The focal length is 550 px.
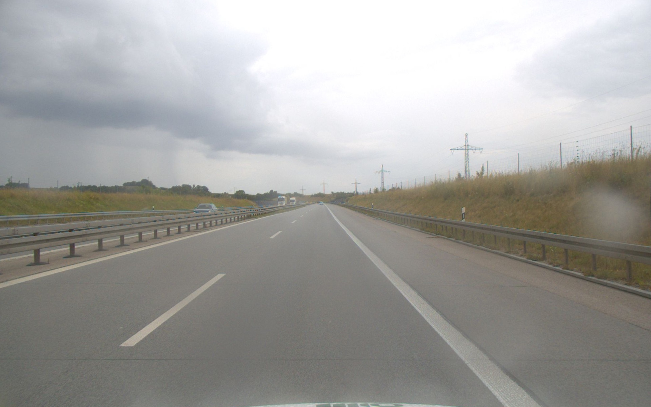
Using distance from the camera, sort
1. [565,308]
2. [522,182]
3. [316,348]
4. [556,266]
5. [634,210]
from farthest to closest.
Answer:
[522,182] → [634,210] → [556,266] → [565,308] → [316,348]

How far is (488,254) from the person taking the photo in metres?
16.7

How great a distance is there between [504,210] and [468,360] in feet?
64.4

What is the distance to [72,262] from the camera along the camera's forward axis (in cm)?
1420

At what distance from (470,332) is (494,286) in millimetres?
3947

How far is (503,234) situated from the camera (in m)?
17.6

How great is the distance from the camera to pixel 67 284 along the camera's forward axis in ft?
33.1

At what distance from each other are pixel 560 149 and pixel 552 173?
308 centimetres

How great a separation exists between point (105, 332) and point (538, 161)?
2300cm

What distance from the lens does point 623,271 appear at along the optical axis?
36.1ft

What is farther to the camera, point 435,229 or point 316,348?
point 435,229

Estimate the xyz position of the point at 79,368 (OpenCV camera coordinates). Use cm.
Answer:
(-232, 148, 507)

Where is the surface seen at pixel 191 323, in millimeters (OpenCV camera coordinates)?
(-1761, 1482, 6922)

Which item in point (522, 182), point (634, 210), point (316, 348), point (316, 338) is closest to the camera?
point (316, 348)

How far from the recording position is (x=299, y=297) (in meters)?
8.87

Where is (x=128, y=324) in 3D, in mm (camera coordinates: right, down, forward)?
(-2533, 1478, 6846)

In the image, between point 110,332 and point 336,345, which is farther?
point 110,332

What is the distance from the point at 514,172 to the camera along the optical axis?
25805 mm

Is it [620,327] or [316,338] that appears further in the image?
[620,327]

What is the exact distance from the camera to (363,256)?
15.9 m

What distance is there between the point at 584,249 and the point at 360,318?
7156 mm

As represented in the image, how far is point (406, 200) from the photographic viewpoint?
5624 centimetres

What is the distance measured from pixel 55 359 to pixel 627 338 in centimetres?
615
